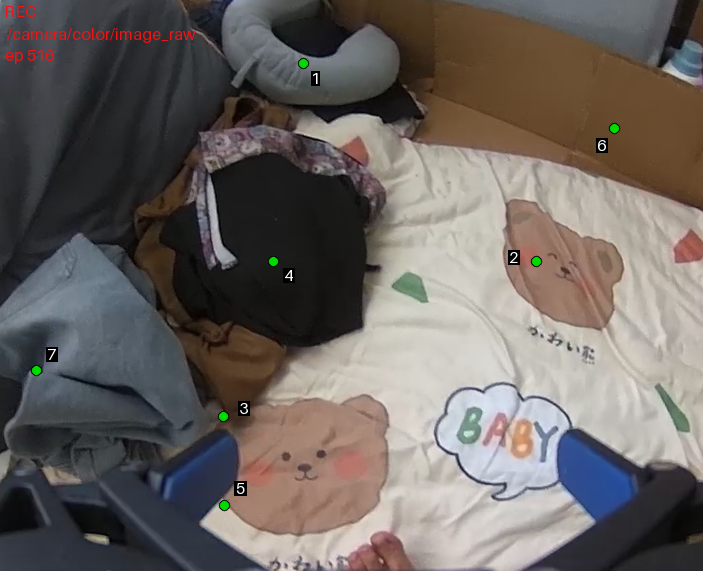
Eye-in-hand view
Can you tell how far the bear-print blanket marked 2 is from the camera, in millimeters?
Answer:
About 674mm.
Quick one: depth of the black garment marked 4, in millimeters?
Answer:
About 603mm.
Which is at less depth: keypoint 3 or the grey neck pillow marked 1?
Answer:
Keypoint 3.
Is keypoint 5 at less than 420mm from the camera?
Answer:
No.
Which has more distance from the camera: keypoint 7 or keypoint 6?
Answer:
Keypoint 6.
